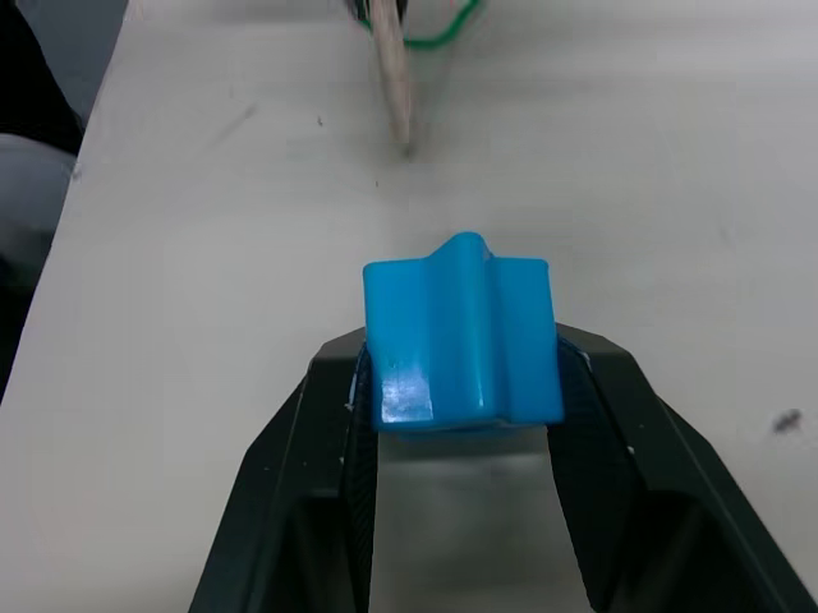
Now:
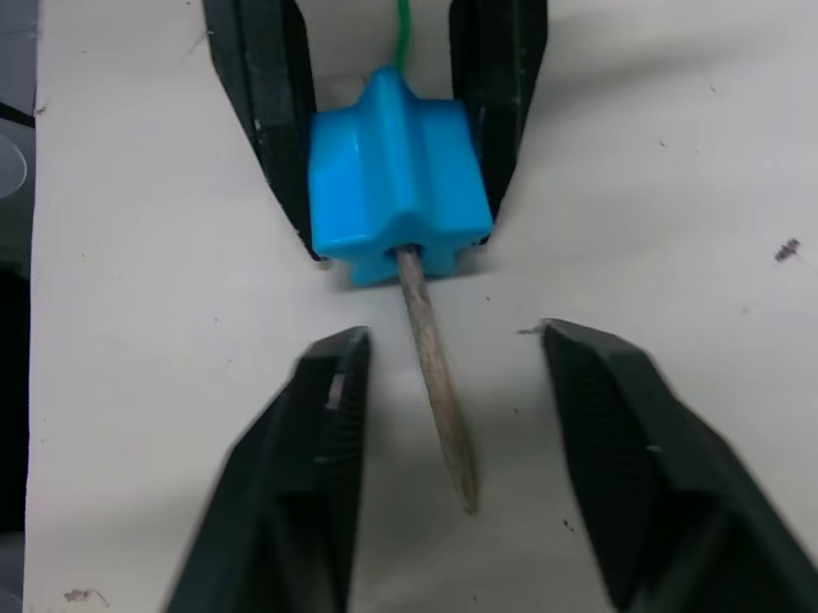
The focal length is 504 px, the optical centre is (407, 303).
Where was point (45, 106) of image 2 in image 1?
[81, 171]
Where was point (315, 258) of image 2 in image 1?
moved
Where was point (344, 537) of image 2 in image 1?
on the gripper
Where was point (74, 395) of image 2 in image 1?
[27, 456]
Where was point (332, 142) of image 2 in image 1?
moved
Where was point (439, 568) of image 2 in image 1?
out of view
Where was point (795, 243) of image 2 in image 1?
[797, 415]
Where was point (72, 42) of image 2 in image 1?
[122, 116]
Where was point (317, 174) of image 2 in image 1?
moved
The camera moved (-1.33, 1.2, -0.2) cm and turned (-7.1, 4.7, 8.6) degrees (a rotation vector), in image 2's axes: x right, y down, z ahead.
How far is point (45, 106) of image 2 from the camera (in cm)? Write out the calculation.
Match in image 1: (81, 171)
Lens distortion: small
Corrected for the turn = (81, 171) rotated by (7.1, -4.7, -8.6) degrees = (-18, 151)
Parallax in x = -18 - 45 = -63 px
Pixels from centre = -18 - 407 = -425 px
Depth = (focal length * move right - pixels from centre * move ahead) / parallax = (504 * (-1.33) - (-425) * (-0.2)) / (-63) = (-670.32 - 85) / (-63) = -755.32 / (-63) = 12.0 cm
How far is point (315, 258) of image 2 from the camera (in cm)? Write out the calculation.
Match in image 1: it moved, so can't triangulate
Depth ≈ 10.6 cm
